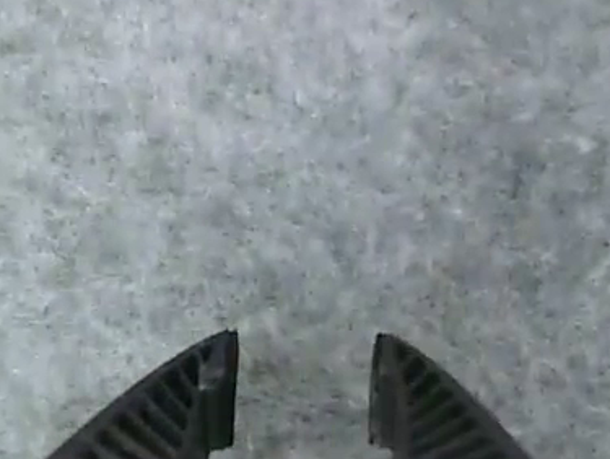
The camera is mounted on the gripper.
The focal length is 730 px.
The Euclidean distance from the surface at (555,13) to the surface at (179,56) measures seventy-seven millimetres.
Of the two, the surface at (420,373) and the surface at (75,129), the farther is the surface at (75,129).
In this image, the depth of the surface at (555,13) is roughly one hundred fifty-one millimetres.
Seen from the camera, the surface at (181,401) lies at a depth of one hundred twelve millimetres.
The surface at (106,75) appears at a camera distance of one hundred forty-six millimetres.
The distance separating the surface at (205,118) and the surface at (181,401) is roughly fifty-nine millimetres.
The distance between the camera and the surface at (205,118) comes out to one hundred forty-six millimetres.
